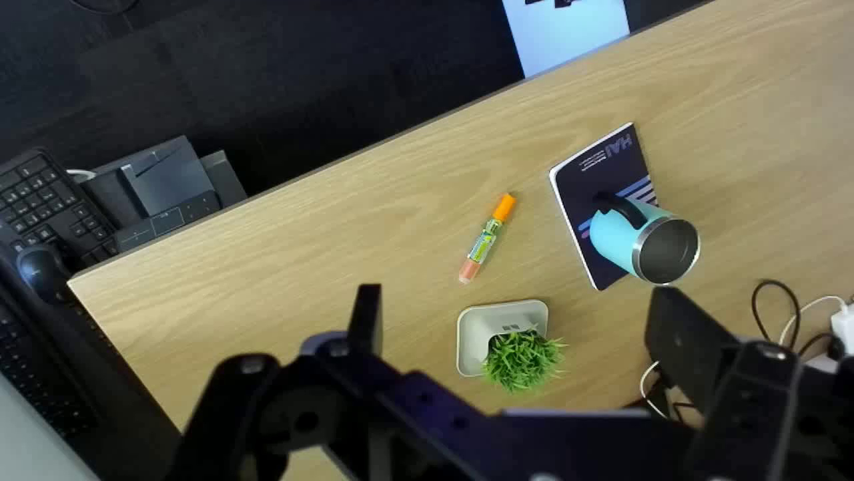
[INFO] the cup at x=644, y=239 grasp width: 9.0 cm.
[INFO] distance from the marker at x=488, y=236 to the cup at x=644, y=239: 19.6 cm.
